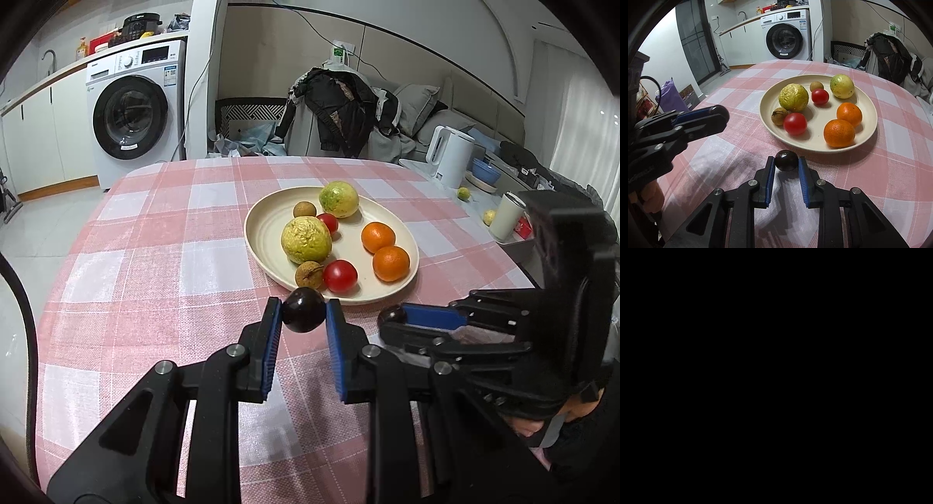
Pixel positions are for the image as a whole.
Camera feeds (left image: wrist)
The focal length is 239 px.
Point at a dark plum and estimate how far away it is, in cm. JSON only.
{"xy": [304, 315], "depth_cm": 12.4}
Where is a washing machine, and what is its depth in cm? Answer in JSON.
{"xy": [132, 113], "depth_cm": 107.8}
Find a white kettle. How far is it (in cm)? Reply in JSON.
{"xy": [452, 155], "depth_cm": 82.0}
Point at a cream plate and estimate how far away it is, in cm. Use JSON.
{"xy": [267, 229], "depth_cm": 28.2}
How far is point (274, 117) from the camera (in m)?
1.896
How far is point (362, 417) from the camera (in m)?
0.136
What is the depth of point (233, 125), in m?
1.865
